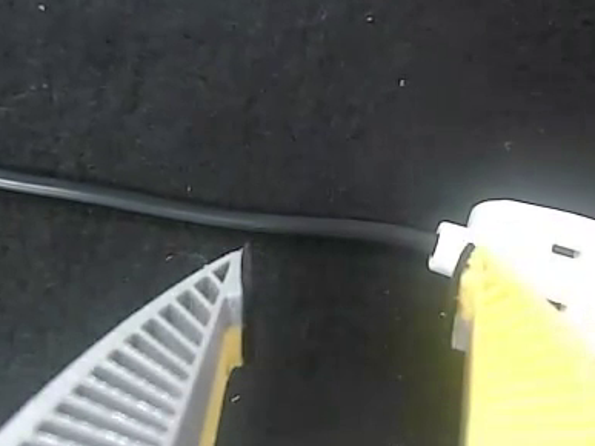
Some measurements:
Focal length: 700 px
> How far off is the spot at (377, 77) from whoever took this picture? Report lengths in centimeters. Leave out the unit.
16.9
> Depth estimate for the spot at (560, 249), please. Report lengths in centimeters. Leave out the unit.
15.4
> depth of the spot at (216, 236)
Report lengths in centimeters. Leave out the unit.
16.2
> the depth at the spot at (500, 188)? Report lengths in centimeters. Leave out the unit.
17.2
